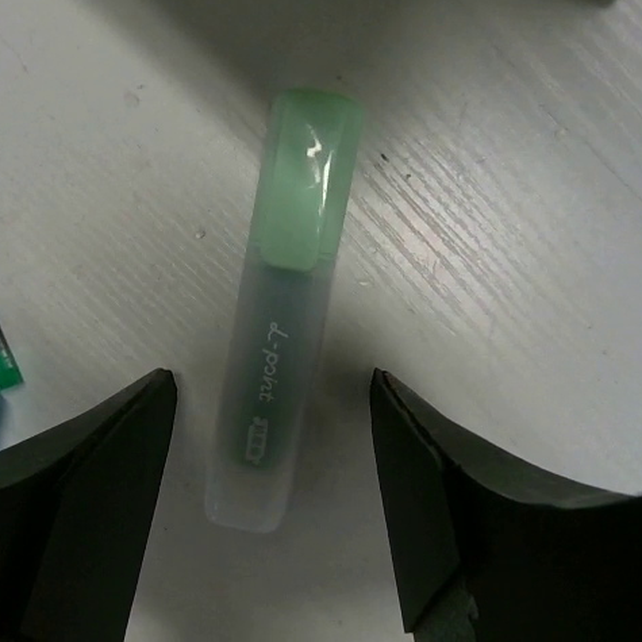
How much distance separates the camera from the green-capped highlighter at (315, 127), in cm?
Approximately 14.3 centimeters.

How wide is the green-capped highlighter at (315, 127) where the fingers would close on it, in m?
Approximately 0.023 meters.

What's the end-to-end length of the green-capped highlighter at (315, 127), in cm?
Approximately 12.7 centimeters.

